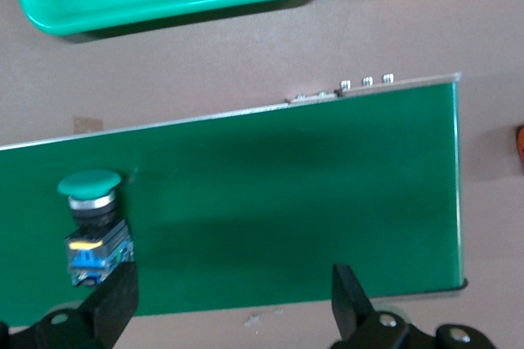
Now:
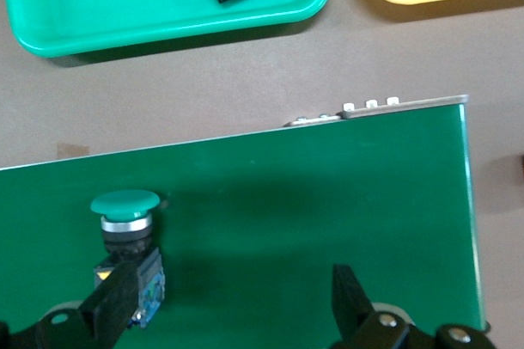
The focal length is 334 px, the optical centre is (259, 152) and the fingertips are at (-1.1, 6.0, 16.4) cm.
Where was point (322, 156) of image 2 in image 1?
[318, 132]
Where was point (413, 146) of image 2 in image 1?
[405, 123]
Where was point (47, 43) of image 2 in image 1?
[56, 21]
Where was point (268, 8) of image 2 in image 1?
out of view
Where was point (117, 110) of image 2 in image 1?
[127, 84]
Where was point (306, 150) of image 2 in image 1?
[303, 127]
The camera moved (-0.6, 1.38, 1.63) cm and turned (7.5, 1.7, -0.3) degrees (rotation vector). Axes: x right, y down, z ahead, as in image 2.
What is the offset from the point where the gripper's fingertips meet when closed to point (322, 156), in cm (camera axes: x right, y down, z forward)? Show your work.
In image 1: (318, 132)
Lens distortion: small
Without the rotation = (318, 132) rotated by (-7.5, -1.7, 0.3) degrees = (308, 176)
Parallax in y = 176 − 156 = 20 px
Pixels from centre = 176 − 152 = 24 px
Depth = (focal length × move down − pixels from centre × move ahead) / parallax = (334 × 1.38 − 24 × 1.63) / 20 = (460.92 − 39.12) / 20 = 421.8 / 20 = 21.1 cm
Right of the camera = (x − centre x) × depth / focal length = (322 − 259) × 21.1 / 334 = 4.0 cm
Down from the camera = (y − centre y) × depth / focal length = (156 − 152) × 21.1 / 334 = 0.3 cm
From the fingertips = (right, down, depth) − fingertips = (4.0, 0.3, 21.1) − (-1.1, 6.0, 16.4) = (5.1, -5.7, 4.7) cm
Would closing now pinch that exact spot? no
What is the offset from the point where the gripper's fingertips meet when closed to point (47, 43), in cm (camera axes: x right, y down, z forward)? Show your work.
In image 1: (56, 21)
Lens distortion: small
Without the rotation = (56, 21) rotated by (-7.5, -1.7, 0.3) degrees = (52, 66)
Parallax in y = 66 − 43 = 23 px
Pixels from centre = 66 − 152 = -86 px
Depth = (focal length × move down − pixels from centre × move ahead) / parallax = (334 × 1.38 − (-86) × 1.63) / 23 = (460.92 − (-140.18)) / 23 = 601.1 / 23 = 26.1 cm
Right of the camera ≈ -16.8 cm
Down from the camera ≈ -8.6 cm
From the fingertips = (right, down, depth) − fingertips = (-16.8, -8.6, 26.1) − (-1.1, 6.0, 16.4) = (-15.7, -14.6, 9.7) cm
Would closing now pinch that exact spot? no
